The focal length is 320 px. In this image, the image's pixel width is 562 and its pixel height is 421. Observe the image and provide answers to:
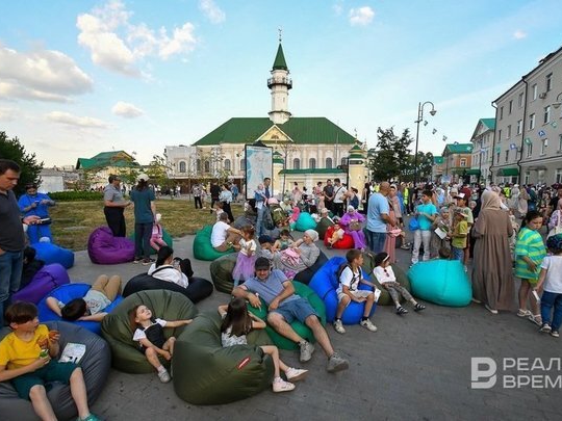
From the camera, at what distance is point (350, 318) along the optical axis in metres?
4.85

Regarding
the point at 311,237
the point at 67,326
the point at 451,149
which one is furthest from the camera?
the point at 451,149

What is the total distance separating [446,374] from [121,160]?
55063 millimetres

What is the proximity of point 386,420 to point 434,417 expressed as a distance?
0.46 meters

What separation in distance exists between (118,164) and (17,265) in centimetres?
4972

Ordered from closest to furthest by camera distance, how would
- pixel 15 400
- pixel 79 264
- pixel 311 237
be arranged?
pixel 15 400, pixel 311 237, pixel 79 264

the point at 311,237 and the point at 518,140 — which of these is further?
the point at 518,140

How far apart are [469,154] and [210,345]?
85.4 metres

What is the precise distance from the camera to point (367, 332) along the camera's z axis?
4664 millimetres

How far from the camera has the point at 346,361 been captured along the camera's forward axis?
356 centimetres

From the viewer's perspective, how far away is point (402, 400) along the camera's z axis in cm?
318

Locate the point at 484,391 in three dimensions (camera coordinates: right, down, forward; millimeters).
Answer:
(2161, 1919, 3329)

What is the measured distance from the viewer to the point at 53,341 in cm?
328

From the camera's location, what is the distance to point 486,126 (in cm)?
4561

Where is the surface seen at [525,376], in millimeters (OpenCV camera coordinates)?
(2786, 1898, 3560)

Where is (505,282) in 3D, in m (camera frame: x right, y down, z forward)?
(3.71, 1.18, 5.17)

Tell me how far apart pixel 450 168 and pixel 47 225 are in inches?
3282

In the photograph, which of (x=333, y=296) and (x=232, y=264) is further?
(x=232, y=264)

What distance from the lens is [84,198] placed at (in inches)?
1347

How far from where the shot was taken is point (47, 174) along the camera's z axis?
137 feet

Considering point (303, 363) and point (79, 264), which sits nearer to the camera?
point (303, 363)

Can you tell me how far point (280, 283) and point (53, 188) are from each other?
46242 millimetres

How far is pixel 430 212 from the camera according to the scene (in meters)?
7.58
